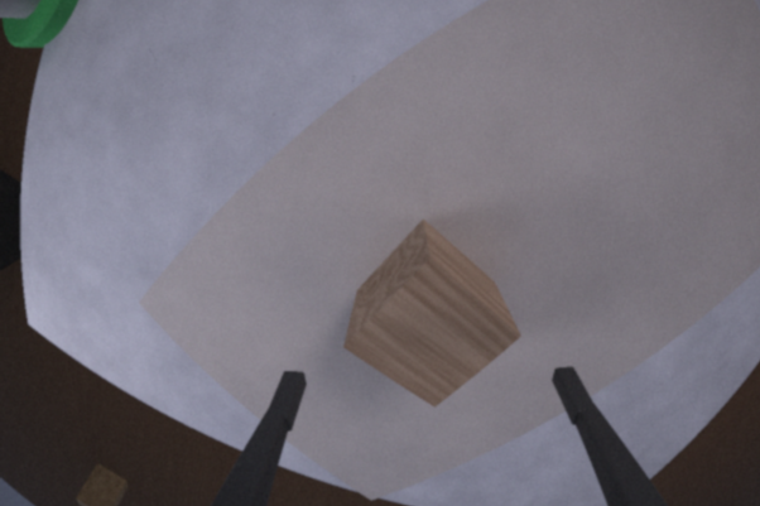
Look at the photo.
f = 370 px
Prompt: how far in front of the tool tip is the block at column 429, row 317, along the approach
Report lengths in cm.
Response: 2.1

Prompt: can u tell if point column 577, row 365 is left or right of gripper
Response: right

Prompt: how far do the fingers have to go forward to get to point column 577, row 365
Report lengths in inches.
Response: 3.2

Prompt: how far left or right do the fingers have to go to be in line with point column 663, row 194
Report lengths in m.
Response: right by 0.157

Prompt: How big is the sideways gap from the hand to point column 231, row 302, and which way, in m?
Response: left by 0.127

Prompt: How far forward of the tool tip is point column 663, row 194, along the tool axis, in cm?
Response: 8.2

